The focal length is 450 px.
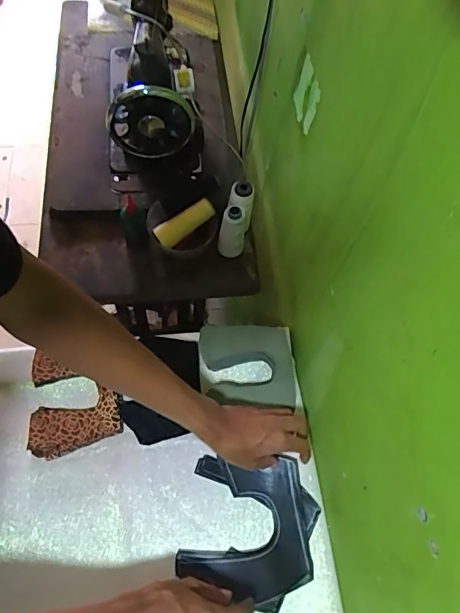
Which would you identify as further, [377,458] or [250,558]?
[250,558]

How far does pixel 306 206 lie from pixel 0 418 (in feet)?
1.855

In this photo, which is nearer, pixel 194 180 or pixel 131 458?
pixel 131 458

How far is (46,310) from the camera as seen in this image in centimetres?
43.5

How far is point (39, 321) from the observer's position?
43.8cm

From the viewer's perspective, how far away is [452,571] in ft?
1.163

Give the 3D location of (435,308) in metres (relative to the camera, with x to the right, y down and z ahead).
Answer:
(0.156, 0.002, 0.346)

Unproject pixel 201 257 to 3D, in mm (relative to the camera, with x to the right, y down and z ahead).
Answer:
(-51, -87, 799)

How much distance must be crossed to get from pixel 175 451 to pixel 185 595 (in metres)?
0.203

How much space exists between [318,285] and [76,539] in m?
0.475

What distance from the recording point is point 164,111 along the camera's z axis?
691 mm

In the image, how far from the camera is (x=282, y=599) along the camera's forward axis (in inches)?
23.45

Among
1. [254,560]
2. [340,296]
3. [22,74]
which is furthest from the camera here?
[22,74]

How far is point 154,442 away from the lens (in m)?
0.658

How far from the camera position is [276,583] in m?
0.596

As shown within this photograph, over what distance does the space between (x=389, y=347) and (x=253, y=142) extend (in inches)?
25.80

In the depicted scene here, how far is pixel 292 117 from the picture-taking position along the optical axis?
0.685 metres

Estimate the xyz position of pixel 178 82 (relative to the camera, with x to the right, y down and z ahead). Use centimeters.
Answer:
(-8.6, -38.0, 74.9)

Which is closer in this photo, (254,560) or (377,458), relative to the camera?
(377,458)

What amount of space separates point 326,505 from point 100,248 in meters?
0.554

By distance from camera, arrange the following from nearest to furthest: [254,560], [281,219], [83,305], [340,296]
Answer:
[83,305] → [340,296] → [254,560] → [281,219]

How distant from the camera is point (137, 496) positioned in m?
0.643

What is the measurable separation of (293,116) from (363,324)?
36.7cm
